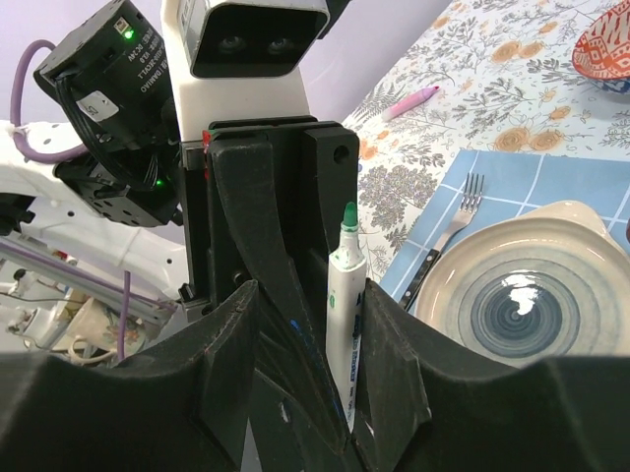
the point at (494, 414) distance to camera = 1.3 in
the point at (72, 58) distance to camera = 6.7 in
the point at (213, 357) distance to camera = 3.1 in
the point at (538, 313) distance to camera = 12.7 in
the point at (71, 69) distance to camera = 6.9 in
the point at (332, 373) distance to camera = 5.8 in
